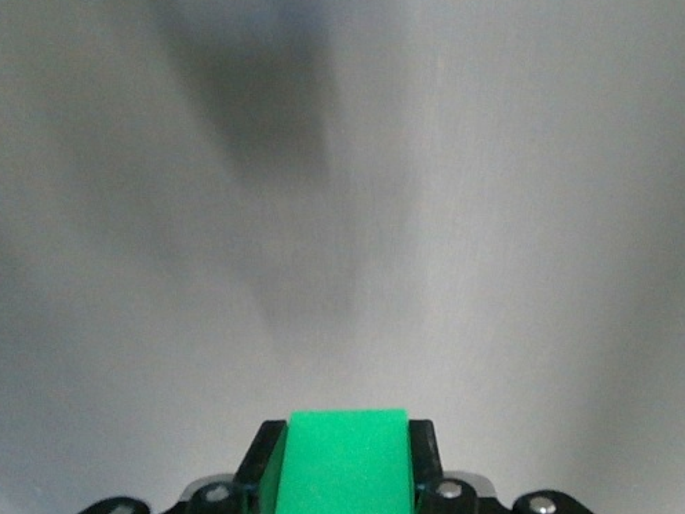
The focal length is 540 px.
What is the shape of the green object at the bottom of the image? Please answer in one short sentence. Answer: The green object appears as a block with a roughly rectangular face.
What is the true 3D distance from the surface at x=436, y=349 to the green cube located at x=343, y=494? A rough figure will do. Tell me briefly. Answer: Best guess: 16 centimeters.
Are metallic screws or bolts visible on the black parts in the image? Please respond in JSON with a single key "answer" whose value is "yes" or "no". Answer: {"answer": "yes"}
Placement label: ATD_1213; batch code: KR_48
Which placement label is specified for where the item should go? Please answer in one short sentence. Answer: The specified placement label is ATD_1213.
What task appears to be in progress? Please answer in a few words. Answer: Gripping a green block
